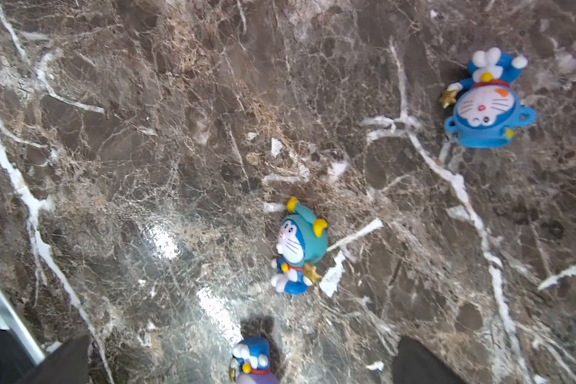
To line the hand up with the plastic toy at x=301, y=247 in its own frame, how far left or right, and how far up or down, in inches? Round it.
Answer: 1in right, then 1in down.
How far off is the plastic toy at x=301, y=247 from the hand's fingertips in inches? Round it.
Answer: Roughly 3in.
